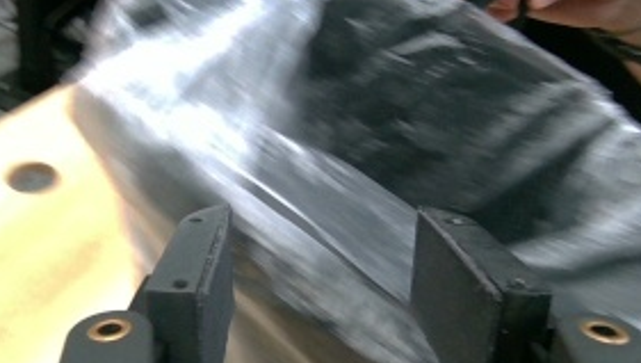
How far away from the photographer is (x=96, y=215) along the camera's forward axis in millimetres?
456

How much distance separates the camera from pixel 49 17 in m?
1.51

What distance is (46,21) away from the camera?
150.9cm

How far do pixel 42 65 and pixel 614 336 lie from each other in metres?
1.81

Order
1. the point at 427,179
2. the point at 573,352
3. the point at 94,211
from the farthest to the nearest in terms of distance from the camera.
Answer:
the point at 94,211 → the point at 427,179 → the point at 573,352

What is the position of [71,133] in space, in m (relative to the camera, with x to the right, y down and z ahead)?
(-0.279, -0.054, 0.537)

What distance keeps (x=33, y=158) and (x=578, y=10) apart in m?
0.51

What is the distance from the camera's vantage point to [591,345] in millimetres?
64

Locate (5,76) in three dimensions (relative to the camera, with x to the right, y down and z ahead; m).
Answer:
(-1.068, -0.357, 1.616)

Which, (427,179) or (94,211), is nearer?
(427,179)

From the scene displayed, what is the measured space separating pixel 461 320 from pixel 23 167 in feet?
1.68

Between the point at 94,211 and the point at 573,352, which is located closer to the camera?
the point at 573,352

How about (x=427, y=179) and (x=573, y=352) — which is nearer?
(x=573, y=352)

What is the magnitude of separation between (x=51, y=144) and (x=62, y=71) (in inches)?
53.39

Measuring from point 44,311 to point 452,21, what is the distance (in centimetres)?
35.4

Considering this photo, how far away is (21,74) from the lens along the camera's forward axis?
157.5 centimetres

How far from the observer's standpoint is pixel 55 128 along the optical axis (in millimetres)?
534

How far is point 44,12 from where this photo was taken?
4.883 feet

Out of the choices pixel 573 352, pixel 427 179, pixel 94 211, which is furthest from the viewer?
pixel 94 211

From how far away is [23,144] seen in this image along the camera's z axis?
0.50 metres

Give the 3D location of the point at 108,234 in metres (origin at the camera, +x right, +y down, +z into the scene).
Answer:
(-0.198, 0.049, 0.443)

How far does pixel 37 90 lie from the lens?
1596 mm
